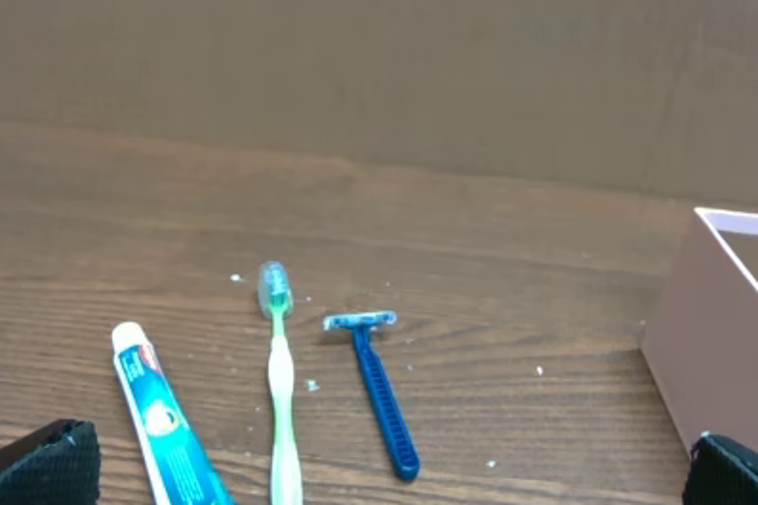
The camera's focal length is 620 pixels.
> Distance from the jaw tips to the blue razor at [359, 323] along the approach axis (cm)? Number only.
24
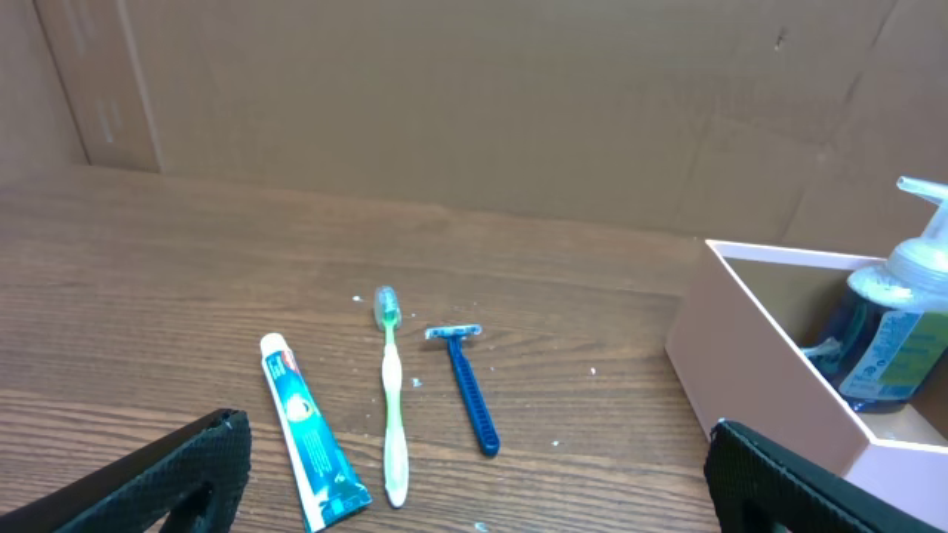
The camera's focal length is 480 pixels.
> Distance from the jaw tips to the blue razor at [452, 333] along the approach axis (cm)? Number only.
24
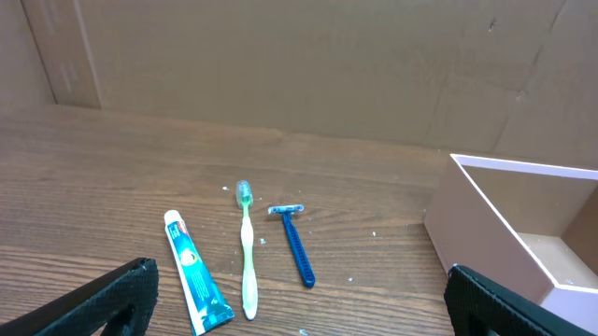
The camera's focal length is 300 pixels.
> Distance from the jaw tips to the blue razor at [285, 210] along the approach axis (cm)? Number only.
24
